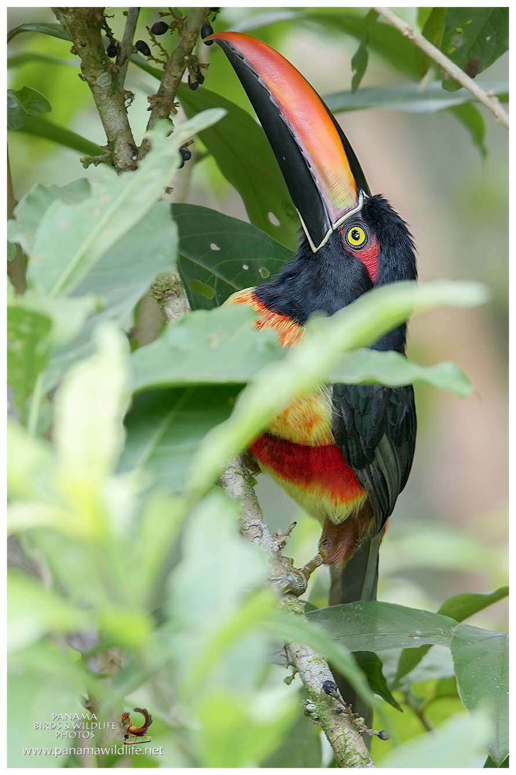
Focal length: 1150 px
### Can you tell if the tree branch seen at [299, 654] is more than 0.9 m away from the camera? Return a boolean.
false

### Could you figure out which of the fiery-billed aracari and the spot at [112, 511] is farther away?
fiery-billed aracari

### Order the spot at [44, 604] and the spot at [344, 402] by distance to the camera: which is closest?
spot at [44, 604]

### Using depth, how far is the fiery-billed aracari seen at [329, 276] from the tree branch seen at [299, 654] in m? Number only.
0.258

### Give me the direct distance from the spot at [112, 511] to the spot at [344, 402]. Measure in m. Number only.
0.338

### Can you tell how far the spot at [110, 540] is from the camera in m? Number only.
0.359

